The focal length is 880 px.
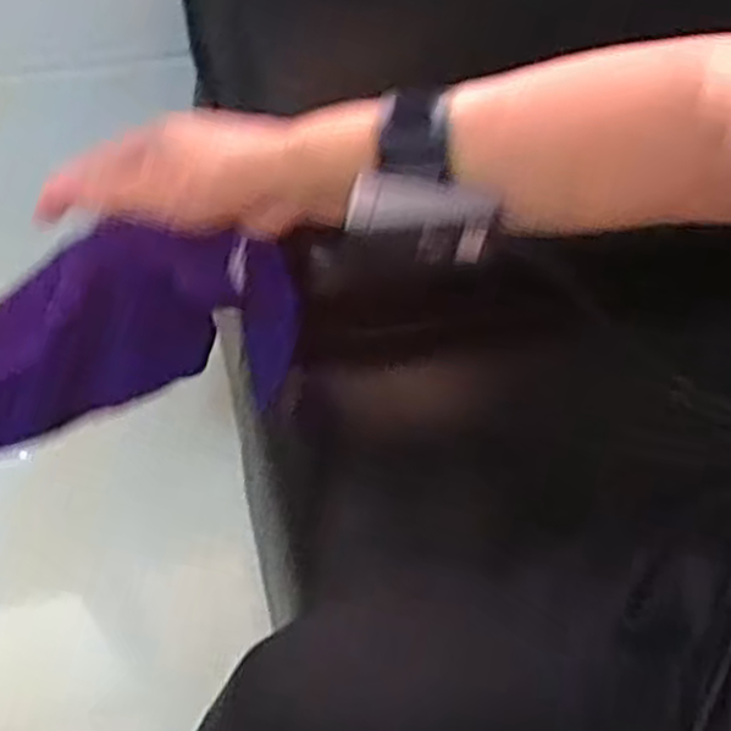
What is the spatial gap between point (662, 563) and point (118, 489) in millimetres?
1323

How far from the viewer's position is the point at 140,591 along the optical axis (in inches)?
66.14

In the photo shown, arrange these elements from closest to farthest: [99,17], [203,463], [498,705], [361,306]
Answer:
1. [498,705]
2. [361,306]
3. [99,17]
4. [203,463]

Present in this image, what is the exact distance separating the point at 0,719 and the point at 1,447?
5.237ft

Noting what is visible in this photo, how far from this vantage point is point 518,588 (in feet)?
1.418

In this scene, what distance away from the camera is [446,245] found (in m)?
0.395

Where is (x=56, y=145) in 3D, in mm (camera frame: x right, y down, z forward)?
(-281, -201, 795)

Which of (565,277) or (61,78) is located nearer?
(565,277)

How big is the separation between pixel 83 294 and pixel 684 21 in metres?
0.537

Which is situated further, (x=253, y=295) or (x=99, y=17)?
(x=99, y=17)

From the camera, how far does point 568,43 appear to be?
709mm

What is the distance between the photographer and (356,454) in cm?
60.2

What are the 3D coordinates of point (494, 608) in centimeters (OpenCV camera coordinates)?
(6.3, 11.7, 43.0)

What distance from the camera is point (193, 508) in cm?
160.9

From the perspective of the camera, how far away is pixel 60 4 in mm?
706

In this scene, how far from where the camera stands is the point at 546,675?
0.416 metres

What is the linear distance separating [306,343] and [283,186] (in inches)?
6.95

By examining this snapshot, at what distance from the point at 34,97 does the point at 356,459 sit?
432 mm

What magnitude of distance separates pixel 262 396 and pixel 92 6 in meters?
0.404

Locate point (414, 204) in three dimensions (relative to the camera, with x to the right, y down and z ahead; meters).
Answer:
(0.022, -0.073, 0.391)

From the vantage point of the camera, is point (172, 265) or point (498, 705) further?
point (172, 265)

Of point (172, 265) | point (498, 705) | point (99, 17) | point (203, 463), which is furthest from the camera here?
point (203, 463)

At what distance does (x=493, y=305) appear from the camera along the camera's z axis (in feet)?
2.002
